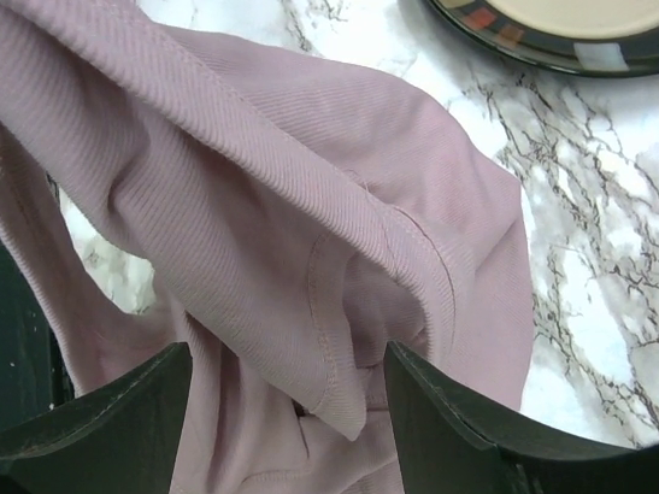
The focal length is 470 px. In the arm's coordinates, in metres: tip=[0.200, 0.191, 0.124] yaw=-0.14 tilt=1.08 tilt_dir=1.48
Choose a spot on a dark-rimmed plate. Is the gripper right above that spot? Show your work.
Dark-rimmed plate: at (655, 51)
Going straight down, the gripper lands at: (290, 357)
Gap right in the image ≈ 0.188 m
Gap up in the image ≈ 0.163 m
Image right, in the arm's axes = (cos(yaw), sin(yaw)) = (cos(-0.14), sin(-0.14)) = (0.990, -0.140)
Image up, in the arm's axes = (-sin(yaw), cos(yaw)) = (0.140, 0.990)
Move = gap right * image right + gap up * image up = 0.188 * (0.990, -0.140) + 0.163 * (0.140, 0.990) = (0.209, 0.135) m
Target = tip + move = (0.200, 0.191) + (0.209, 0.135) = (0.409, 0.326) m
Length of the move = sqrt(0.209^2 + 0.135^2) = 0.249 m
Lined up (within 0.02 m)? 0.249 >= 0.02, so no
